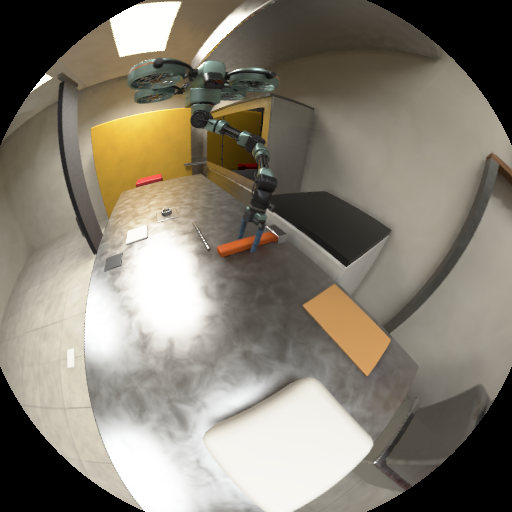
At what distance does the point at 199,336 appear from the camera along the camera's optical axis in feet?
1.26

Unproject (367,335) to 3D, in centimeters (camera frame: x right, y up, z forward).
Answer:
(33.9, -24.2, 39.3)

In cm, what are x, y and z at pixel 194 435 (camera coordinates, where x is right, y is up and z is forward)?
(-12.9, -37.7, 18.8)

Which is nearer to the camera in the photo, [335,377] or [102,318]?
[335,377]

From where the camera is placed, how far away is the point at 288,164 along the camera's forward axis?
1112 millimetres

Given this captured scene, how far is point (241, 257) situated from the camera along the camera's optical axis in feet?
2.08

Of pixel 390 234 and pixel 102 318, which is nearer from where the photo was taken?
pixel 102 318

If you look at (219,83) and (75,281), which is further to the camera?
(75,281)

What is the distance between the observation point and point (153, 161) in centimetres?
207.4

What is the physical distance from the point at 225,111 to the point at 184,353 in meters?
1.85

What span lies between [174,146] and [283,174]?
2169mm

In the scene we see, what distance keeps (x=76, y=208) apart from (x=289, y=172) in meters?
2.56

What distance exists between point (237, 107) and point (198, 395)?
1.74 metres

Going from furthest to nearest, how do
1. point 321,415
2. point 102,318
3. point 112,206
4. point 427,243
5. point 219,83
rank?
point 112,206, point 427,243, point 219,83, point 102,318, point 321,415

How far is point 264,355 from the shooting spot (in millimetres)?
364

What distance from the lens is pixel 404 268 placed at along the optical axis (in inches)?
29.57

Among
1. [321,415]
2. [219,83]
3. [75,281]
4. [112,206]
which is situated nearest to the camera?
[321,415]

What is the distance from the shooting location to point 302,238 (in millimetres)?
680

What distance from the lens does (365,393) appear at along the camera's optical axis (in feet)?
0.87

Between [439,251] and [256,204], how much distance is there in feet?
3.33

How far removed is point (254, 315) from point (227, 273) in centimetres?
18.2

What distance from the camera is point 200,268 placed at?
571 mm

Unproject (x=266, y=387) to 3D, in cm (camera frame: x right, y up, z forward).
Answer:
(2.4, -29.9, 30.0)
